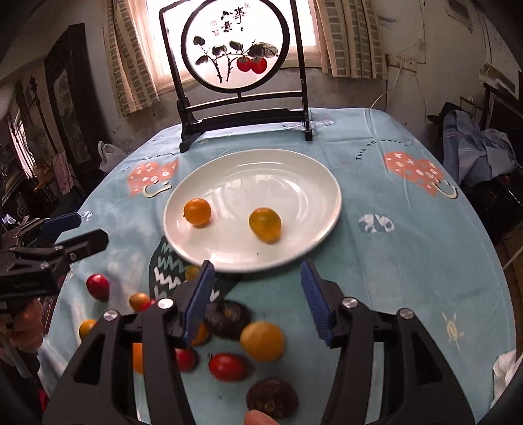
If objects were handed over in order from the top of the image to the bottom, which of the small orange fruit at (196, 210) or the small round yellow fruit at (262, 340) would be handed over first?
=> the small orange fruit
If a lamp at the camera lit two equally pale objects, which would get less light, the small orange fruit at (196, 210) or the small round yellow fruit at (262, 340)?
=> the small orange fruit
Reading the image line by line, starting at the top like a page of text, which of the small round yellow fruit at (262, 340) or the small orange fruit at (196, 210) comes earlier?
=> the small orange fruit
